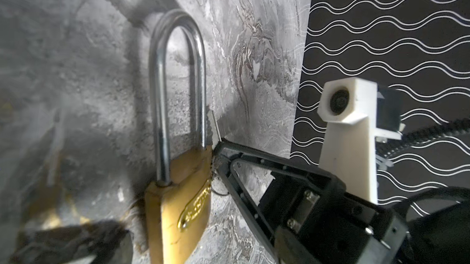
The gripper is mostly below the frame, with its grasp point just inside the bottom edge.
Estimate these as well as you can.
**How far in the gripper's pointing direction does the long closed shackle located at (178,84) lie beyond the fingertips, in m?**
0.050 m

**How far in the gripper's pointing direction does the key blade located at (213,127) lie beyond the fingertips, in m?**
0.075 m

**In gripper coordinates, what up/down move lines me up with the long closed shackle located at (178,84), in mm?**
54 mm up

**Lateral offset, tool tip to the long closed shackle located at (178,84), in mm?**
12 mm left

